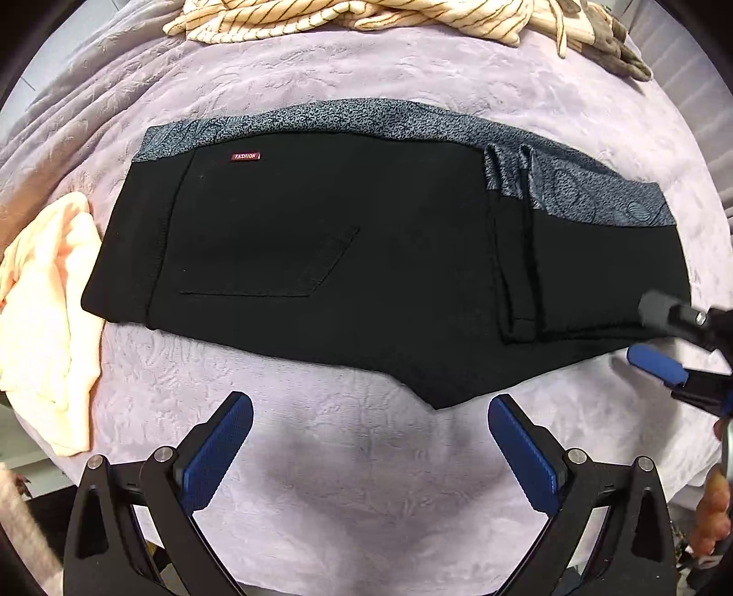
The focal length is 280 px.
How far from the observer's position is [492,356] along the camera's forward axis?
16.7cm

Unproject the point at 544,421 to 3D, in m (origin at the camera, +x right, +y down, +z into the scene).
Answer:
(0.127, 0.079, 0.161)

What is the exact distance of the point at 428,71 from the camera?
0.229 meters

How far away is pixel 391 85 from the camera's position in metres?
0.227

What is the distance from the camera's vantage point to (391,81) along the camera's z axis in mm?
228

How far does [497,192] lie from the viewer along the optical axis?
18.4cm

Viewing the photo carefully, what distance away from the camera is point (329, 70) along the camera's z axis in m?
0.229

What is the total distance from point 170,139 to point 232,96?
87 mm

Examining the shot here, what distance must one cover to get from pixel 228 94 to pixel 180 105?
0.249 ft

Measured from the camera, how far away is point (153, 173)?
0.659ft

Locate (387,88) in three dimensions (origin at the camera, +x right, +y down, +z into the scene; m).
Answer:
(0.021, -0.231, 0.227)

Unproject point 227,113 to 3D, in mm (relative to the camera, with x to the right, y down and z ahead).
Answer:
(-159, -223, 232)

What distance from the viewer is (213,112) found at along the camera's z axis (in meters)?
0.231

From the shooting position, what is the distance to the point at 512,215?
0.592 feet

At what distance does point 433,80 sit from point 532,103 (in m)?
0.122
